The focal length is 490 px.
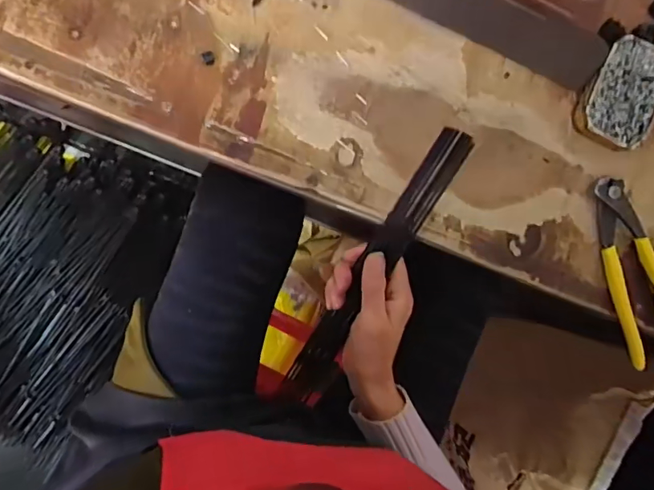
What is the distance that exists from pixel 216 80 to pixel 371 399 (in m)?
0.298

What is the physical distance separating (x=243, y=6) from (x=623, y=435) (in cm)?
63.4

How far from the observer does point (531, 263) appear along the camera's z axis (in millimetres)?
416

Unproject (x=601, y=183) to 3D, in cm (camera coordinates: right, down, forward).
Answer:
(23.2, -5.2, 40.6)

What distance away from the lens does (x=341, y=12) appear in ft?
1.299

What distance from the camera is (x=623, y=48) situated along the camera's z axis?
1.286 ft

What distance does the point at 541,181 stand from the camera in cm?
41.7

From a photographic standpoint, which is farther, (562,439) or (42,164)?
(42,164)

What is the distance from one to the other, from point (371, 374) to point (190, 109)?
265mm

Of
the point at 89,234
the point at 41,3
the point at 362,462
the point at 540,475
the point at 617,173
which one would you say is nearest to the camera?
the point at 362,462

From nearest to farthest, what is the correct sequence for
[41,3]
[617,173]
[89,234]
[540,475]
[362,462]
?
[362,462]
[41,3]
[617,173]
[540,475]
[89,234]

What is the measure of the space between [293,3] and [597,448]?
0.591m

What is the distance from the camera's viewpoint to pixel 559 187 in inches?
16.42

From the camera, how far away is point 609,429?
1.928ft

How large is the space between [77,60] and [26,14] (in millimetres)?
49

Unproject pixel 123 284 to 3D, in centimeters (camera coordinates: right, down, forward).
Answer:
(-39.0, 7.5, 94.7)

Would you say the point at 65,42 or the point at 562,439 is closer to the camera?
the point at 65,42

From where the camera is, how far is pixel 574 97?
0.406 meters

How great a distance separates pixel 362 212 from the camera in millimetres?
395

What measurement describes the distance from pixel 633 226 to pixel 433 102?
0.202 m

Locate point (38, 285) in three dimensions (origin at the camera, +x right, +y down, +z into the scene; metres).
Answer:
(-0.556, 0.077, 0.951)

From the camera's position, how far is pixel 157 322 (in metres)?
0.480

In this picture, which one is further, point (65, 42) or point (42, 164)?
point (42, 164)
